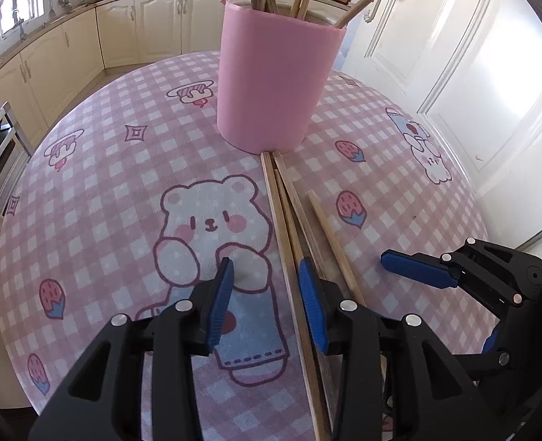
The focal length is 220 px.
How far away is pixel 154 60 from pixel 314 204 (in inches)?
79.23

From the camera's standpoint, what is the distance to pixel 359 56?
1.855 ft

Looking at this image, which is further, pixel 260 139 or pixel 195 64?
pixel 195 64

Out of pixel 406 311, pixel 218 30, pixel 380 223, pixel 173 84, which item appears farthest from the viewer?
pixel 218 30

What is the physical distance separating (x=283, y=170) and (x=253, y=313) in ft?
0.33

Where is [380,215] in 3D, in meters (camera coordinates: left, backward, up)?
(-0.089, -0.166, 0.003)

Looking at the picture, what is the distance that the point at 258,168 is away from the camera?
0.16 m

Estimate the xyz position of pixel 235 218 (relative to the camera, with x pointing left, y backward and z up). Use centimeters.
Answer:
(2.2, -14.1, 0.1)

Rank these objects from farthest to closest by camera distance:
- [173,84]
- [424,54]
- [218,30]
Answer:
[218,30] → [424,54] → [173,84]

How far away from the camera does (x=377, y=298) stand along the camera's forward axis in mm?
133

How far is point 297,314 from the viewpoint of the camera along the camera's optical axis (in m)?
0.12

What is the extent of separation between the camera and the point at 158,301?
0.355 feet

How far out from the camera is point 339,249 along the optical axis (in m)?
0.14

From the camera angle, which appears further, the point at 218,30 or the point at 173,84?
the point at 218,30

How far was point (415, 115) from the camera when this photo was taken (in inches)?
16.15

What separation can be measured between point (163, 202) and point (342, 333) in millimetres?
129

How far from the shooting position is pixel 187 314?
7.3cm

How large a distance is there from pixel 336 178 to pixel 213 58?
243 mm

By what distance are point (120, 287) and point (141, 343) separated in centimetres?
5.9

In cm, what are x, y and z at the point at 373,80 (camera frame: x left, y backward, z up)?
(-32.0, -53.6, 42.5)

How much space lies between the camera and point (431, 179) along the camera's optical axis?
208 millimetres

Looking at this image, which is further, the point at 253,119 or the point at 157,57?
the point at 157,57
